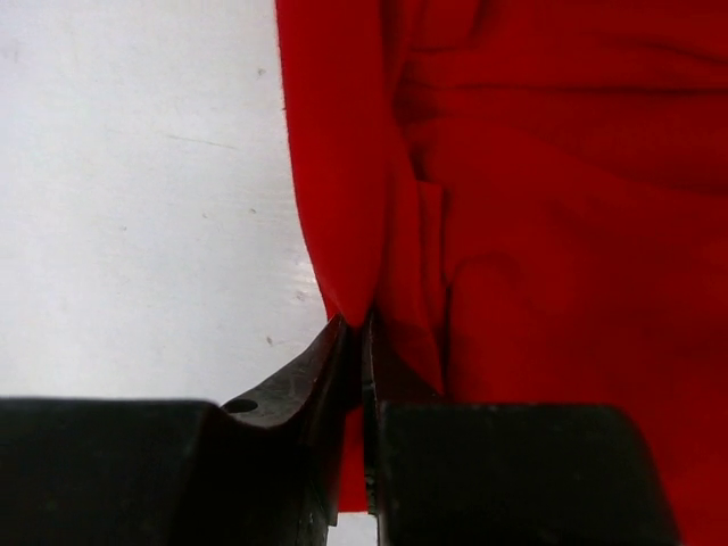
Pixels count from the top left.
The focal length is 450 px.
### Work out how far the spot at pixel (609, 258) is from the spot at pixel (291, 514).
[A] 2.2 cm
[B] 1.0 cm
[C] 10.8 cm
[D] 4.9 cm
C

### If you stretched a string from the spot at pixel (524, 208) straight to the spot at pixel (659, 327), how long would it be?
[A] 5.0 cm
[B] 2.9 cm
A

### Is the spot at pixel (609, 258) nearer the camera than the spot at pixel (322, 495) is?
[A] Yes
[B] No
B

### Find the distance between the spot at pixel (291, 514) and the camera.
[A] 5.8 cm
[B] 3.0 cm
A

